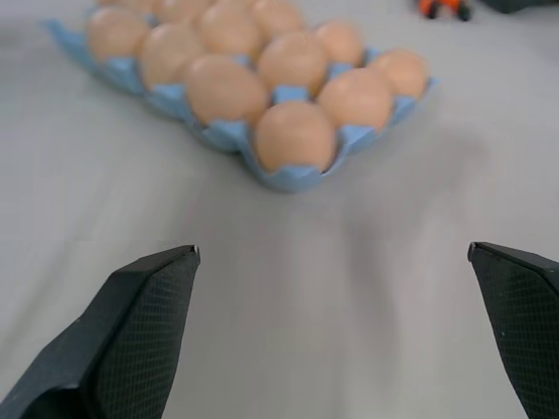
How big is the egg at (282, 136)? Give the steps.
True size ~ 4.1 cm
Opposite edges: (254, 137), (334, 135)
Size in the image = sqrt((334 - 254)**2 + (137 - 135)**2) = 80 px
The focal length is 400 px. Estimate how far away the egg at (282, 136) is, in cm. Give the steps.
Depth = focal length * true size / size in the image = 400 * 4.1 / 80 = 20.5 cm
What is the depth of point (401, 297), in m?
0.176
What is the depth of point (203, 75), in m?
0.218
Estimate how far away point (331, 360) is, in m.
0.154
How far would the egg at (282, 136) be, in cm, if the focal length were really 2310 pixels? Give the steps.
Depth = focal length * true size / size in the image = 2310 * 4.1 / 80 = 118.4 cm
